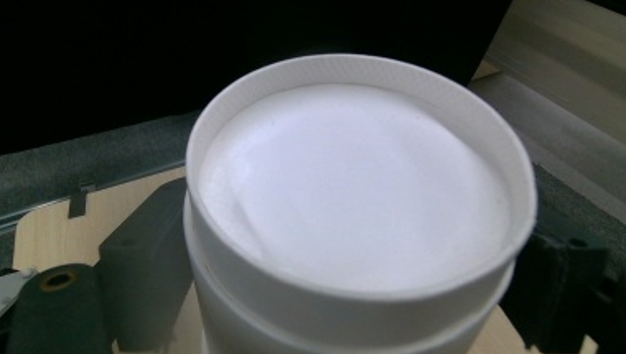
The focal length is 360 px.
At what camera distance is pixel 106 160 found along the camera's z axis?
4.842 ft

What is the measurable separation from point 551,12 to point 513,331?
130.4 cm

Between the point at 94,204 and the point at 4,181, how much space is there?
4.211 feet

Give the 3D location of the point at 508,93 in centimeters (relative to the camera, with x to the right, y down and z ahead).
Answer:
(98.0, -42.3, 182.7)

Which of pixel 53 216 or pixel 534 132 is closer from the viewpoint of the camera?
pixel 53 216

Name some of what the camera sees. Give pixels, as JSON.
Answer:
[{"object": "top cup", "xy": [353, 191]}]

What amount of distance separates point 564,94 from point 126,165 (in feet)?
5.62

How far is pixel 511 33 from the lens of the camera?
140.0 cm

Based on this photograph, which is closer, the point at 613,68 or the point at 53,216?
the point at 53,216

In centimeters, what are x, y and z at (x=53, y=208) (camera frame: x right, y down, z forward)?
(-35.2, 4.2, 46.7)

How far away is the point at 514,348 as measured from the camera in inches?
14.75

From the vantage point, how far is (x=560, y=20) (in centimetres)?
124.9

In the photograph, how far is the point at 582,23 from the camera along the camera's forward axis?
1202mm

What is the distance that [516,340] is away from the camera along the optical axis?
0.38m

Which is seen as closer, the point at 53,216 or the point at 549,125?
the point at 53,216

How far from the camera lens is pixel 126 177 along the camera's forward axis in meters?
1.43

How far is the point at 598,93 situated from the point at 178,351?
4.781 feet

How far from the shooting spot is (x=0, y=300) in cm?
22.2
